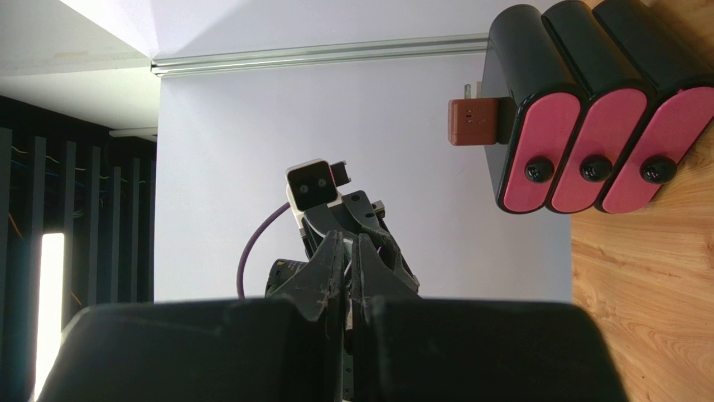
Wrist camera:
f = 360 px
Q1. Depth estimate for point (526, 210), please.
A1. 47 cm

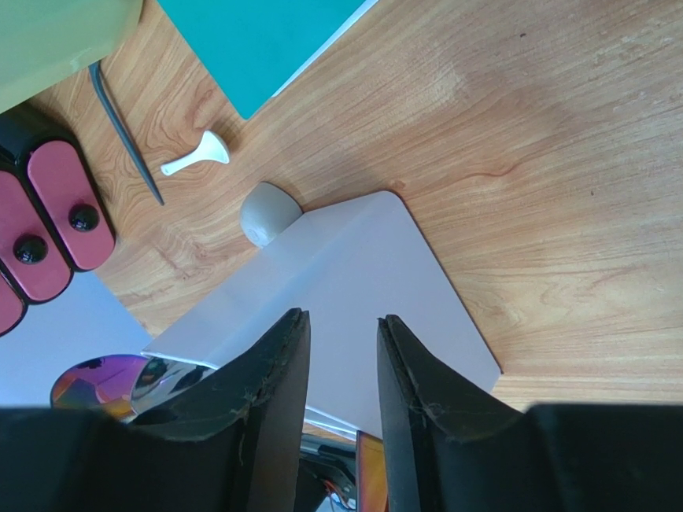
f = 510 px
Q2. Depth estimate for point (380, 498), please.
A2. 21 cm

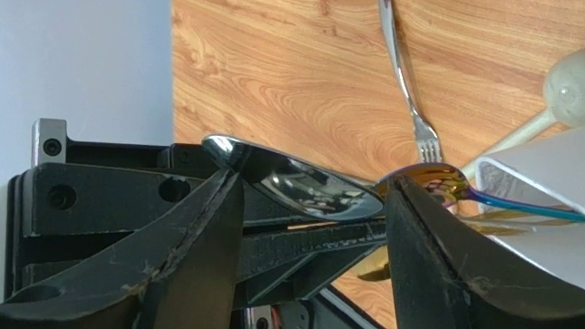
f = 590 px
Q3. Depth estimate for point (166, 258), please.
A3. 9 cm

